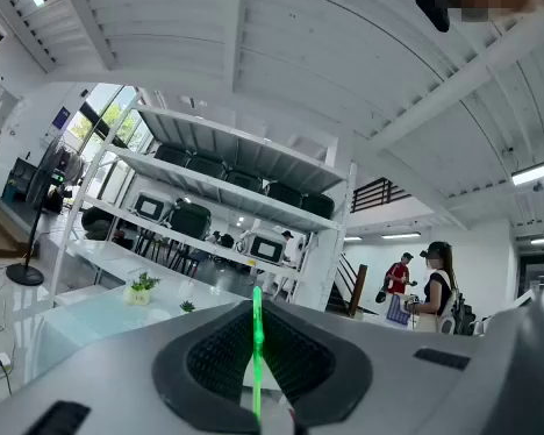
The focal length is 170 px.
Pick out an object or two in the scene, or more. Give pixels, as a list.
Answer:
- thin green stick [257,356]

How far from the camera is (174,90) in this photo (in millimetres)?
1732

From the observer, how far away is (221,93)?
1.819 m

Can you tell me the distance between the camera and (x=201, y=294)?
122.6cm

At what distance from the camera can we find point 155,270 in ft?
4.148

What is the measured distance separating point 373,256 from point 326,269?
4.048 meters

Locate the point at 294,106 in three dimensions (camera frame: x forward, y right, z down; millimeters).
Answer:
(1982, 309, -1392)

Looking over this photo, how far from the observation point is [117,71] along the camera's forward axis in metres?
1.509

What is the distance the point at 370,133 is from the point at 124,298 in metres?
2.878

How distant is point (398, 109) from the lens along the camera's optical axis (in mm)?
1584

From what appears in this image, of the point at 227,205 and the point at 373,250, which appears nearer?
the point at 227,205

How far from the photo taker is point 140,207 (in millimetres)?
1130

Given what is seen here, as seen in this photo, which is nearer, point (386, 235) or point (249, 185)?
point (249, 185)

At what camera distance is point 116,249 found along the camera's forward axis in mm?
1234

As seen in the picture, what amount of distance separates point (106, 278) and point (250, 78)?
2859 mm

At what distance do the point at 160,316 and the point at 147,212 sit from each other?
0.916 metres

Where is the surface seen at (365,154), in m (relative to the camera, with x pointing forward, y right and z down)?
(2.195, 1.289, -0.851)

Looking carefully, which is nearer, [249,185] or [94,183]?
[249,185]
